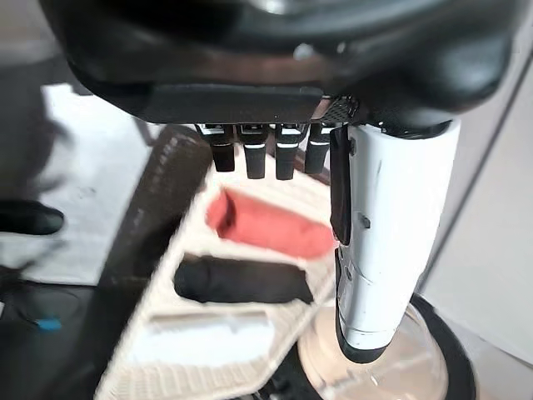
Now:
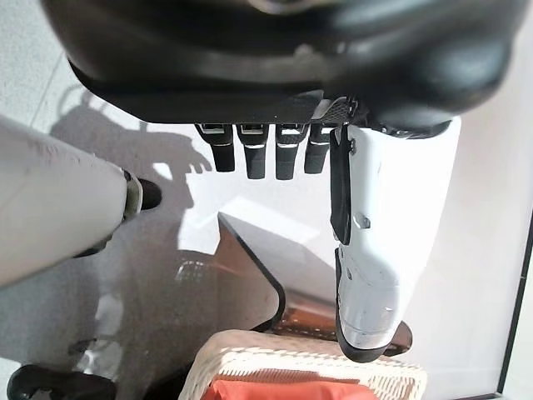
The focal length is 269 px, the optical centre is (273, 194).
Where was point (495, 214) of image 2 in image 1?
[456, 145]
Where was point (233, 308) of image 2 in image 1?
hidden
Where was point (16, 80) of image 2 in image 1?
out of view
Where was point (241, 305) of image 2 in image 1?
hidden
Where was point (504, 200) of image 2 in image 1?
[467, 133]
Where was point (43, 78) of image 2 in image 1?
out of view
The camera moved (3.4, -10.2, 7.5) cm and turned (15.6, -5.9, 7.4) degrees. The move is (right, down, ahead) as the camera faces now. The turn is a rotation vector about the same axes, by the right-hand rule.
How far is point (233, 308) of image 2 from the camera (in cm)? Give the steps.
Match in image 1: hidden, so can't triangulate
Estimated depth: about 64.5 cm
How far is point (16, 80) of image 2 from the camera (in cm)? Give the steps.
Match in image 1: out of view, so can't triangulate
Estimated depth: about 44.5 cm
